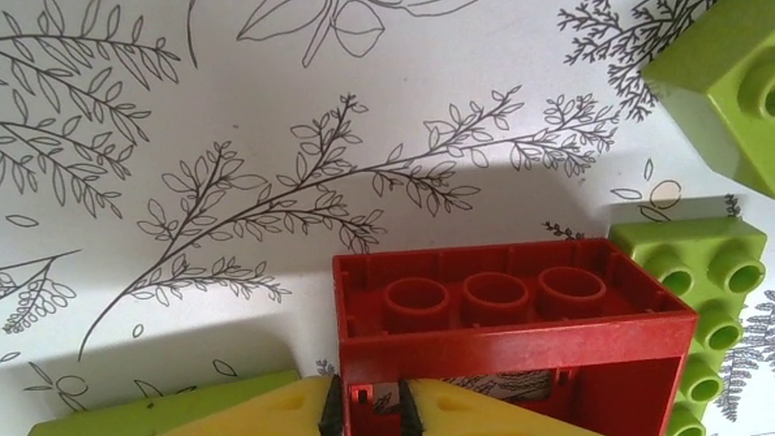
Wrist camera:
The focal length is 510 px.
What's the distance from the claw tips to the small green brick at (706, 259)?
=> approximately 81 mm
